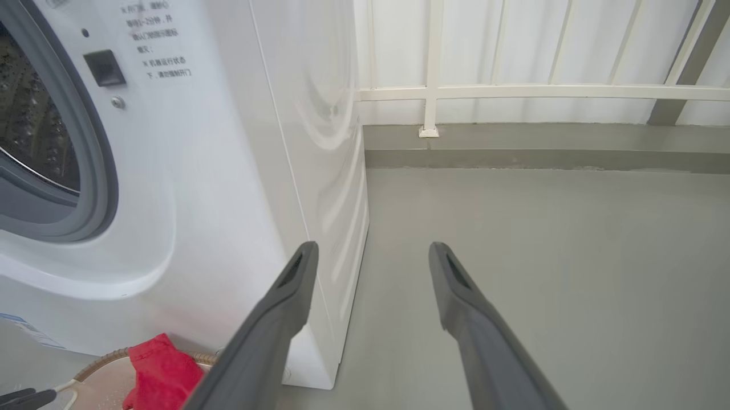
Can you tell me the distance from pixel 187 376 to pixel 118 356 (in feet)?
0.379

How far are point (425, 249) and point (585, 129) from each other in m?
0.895

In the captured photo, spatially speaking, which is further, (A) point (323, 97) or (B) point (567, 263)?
(B) point (567, 263)

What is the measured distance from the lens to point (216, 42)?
6.03 inches

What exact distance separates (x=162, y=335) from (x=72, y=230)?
16.5 cm

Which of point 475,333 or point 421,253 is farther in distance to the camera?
point 421,253

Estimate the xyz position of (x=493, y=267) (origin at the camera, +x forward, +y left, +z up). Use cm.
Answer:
(64.6, -30.7, -9.3)

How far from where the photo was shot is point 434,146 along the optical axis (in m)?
1.019

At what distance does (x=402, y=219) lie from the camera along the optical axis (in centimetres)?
81.0

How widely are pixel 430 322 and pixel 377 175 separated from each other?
0.623 m

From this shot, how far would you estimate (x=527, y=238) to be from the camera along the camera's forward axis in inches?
28.01

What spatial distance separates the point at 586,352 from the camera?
1.550 feet

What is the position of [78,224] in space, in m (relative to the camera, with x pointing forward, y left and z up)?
(0.293, 0.303, 0.003)

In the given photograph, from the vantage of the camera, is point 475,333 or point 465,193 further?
point 465,193

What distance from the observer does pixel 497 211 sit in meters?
0.810

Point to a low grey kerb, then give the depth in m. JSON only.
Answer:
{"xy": [541, 144], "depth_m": 0.965}

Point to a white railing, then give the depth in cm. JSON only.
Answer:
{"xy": [512, 91], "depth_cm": 98.1}

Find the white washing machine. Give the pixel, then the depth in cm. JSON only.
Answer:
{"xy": [199, 188], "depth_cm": 21.4}

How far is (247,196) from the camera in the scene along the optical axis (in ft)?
0.693

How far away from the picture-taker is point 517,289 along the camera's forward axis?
591 mm
